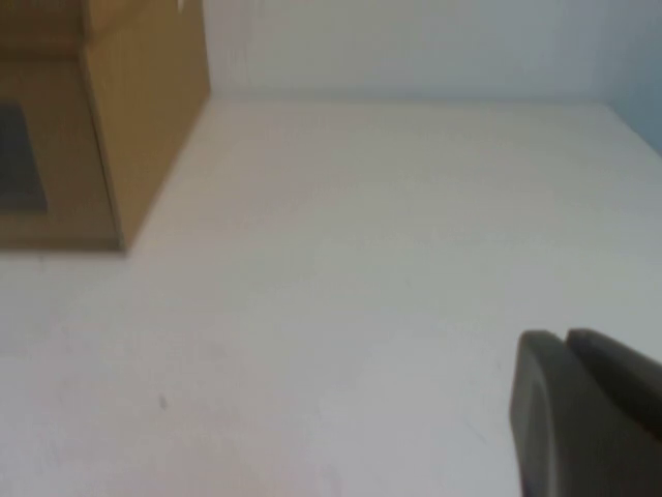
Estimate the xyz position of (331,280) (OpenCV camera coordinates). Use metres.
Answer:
(0.006, 0.017, 0.438)

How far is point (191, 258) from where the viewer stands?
1.516 ft

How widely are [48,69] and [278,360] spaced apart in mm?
232

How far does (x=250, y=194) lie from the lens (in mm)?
549

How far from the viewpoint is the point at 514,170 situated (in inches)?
22.97

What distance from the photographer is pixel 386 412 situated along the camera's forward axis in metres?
0.336

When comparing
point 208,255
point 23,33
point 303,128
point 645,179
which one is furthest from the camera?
point 303,128

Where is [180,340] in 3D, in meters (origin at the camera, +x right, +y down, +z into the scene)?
(-0.088, 0.052, 0.387)

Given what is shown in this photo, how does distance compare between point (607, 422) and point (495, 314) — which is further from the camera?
point (495, 314)

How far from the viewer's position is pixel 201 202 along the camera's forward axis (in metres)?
0.536

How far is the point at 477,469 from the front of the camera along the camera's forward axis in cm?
30.4

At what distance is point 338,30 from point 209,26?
14.7 cm

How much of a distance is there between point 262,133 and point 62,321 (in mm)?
336

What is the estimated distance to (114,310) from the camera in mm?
412

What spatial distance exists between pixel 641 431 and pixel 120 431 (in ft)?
0.975

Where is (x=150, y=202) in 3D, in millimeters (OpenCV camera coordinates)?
(-144, -44, 524)

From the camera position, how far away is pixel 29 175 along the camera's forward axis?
43.7 cm

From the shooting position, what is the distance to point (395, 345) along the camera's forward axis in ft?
1.246

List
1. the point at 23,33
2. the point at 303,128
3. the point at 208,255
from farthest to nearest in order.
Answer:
the point at 303,128 → the point at 208,255 → the point at 23,33

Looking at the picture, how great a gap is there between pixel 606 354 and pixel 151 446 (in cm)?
26.9

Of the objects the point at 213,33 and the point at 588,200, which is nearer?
the point at 588,200

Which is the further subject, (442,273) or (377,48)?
(377,48)

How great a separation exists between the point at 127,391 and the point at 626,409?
0.311 m
